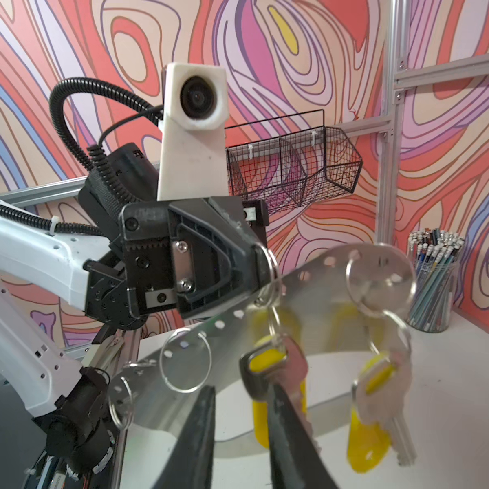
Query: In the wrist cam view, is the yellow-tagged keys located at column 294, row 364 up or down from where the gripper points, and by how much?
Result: The gripper's vertical error to the yellow-tagged keys located at column 294, row 364, expressed in its own frame, is 1.0 cm up.
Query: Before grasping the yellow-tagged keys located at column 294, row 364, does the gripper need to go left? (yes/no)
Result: no
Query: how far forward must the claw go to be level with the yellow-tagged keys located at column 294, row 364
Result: Along where the gripper points, the separation between its tips and the yellow-tagged keys located at column 294, row 364 is 0.6 cm.
